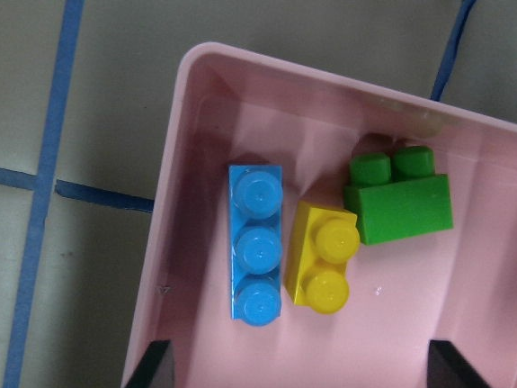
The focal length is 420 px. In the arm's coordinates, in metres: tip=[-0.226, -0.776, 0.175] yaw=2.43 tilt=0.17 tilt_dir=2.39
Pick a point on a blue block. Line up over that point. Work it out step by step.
Blue block: pixel (255, 185)
Where the gripper would land: (266, 274)
Error right in the picture: about -0.006 m
Error up in the picture: about 0.054 m
Picture right, in the arm's axes = (cos(yaw), sin(yaw)) = (cos(2.43), sin(2.43)) = (-0.757, 0.653)
Picture up, in the arm's axes = (-sin(yaw), cos(yaw)) = (-0.653, -0.757)
Move = error right * picture right + error up * picture up = -0.006 * (-0.757, 0.653) + 0.054 * (-0.653, -0.757) = (-0.031, -0.045) m
Goal = tip + move = (-0.226, -0.776) + (-0.031, -0.045) = (-0.257, -0.821) m
Distance to move = sqrt((-0.031)^2 + (-0.045)^2) = 0.055 m
Lined up before the move (within 0.02 m)? 0.055 >= 0.02, so no
